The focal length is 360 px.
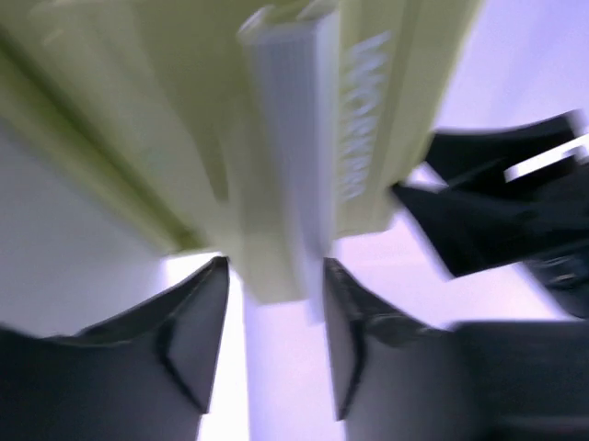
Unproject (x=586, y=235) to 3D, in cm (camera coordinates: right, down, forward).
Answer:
(16.6, 0.6, 19.9)

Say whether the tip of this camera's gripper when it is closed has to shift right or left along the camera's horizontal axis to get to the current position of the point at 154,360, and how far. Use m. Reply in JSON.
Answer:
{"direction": "left", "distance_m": 0.020}

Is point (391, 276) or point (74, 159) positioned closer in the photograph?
point (74, 159)

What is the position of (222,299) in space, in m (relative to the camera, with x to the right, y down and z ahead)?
(-0.024, 0.028, 0.134)

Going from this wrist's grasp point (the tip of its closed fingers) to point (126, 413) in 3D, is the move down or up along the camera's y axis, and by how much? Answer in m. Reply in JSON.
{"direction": "down", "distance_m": 0.017}

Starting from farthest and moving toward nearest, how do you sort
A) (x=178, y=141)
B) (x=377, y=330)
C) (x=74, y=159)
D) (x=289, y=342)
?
(x=289, y=342), (x=74, y=159), (x=178, y=141), (x=377, y=330)

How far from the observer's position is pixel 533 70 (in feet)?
2.034

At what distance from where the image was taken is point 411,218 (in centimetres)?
24.3

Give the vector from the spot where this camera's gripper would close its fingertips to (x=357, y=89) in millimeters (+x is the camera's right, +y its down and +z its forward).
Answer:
(36, -76, 9)

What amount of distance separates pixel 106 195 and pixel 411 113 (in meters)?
0.184

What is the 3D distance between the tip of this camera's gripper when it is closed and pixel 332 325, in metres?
0.043

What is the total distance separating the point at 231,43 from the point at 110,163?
133 mm

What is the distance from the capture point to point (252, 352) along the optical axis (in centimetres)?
60.4

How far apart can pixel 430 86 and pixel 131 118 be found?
127 millimetres

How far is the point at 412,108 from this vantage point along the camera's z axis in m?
0.173

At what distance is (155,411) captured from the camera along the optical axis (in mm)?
72

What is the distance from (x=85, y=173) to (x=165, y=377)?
0.164 meters

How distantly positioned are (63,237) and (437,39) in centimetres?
19.6

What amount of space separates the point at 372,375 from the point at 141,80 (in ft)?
0.367

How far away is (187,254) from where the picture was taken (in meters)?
0.354

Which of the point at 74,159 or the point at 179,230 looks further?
the point at 179,230

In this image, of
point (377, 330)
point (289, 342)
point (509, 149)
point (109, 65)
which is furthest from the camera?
point (289, 342)

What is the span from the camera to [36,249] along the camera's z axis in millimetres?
166

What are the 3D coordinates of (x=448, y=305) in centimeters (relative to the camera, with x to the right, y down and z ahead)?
(28.3, 14.4, 63.3)

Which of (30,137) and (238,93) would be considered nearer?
(238,93)

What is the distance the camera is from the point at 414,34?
0.135 m

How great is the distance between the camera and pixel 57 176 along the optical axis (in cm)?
18.6
